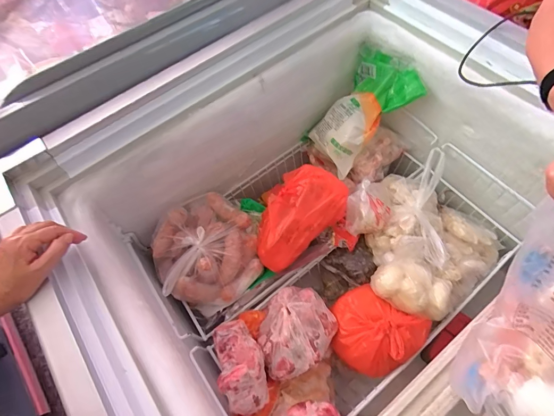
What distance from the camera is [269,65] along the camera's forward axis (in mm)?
675

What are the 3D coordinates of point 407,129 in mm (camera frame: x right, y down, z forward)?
(347, -210, 864)

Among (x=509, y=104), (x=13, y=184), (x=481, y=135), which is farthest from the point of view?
(x=481, y=135)

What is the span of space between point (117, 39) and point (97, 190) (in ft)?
0.861

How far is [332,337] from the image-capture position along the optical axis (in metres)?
0.662

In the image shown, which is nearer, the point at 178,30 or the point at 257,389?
the point at 257,389

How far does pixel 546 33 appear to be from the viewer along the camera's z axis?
45.3cm

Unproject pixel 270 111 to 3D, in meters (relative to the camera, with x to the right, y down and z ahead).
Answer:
(-0.014, -0.219, 0.736)

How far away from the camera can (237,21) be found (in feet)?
2.241

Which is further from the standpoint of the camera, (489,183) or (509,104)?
(489,183)

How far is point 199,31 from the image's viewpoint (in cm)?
65.4

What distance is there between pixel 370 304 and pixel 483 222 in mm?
362

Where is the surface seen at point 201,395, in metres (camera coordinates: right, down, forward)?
(-0.103, 0.254, 0.440)

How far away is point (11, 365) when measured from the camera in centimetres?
100.7

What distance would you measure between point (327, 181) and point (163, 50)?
41.7 centimetres

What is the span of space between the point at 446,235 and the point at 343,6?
1.875 feet

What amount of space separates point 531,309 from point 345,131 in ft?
1.911

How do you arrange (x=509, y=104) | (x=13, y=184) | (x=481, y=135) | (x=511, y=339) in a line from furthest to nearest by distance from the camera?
1. (x=481, y=135)
2. (x=509, y=104)
3. (x=13, y=184)
4. (x=511, y=339)

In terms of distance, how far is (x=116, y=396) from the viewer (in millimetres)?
392

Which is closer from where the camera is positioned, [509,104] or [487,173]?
[509,104]

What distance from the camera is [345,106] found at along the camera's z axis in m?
0.801

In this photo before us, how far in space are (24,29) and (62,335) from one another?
71.0 cm

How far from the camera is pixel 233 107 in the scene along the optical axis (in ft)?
2.160
